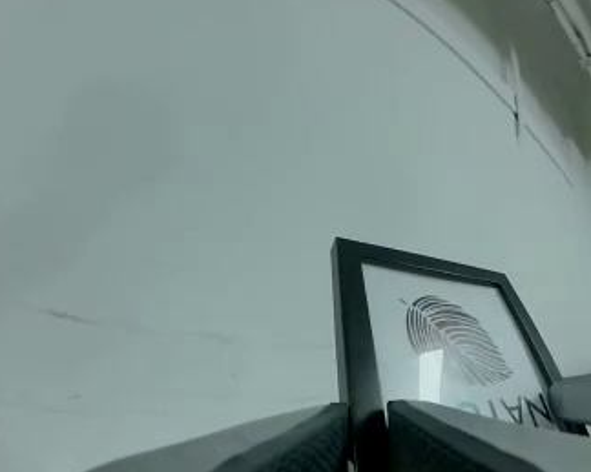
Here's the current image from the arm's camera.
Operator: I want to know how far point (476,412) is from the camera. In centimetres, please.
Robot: Roughly 10.3cm.
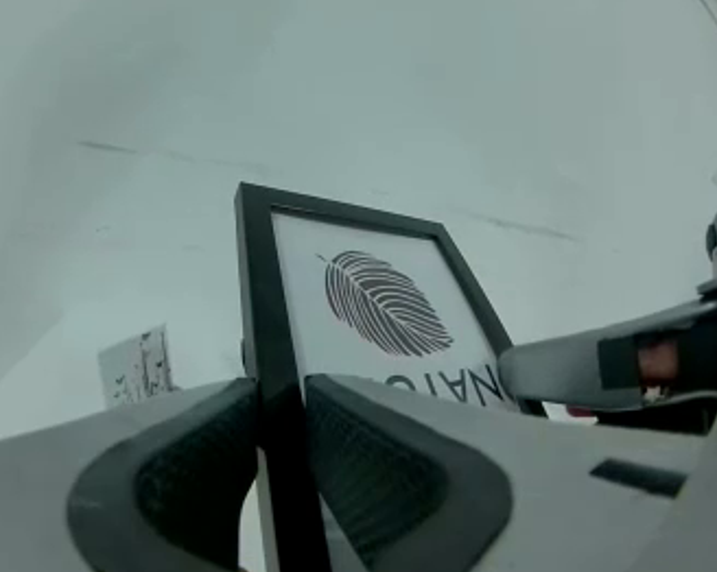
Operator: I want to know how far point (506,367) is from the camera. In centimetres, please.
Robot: Roughly 18.3cm.
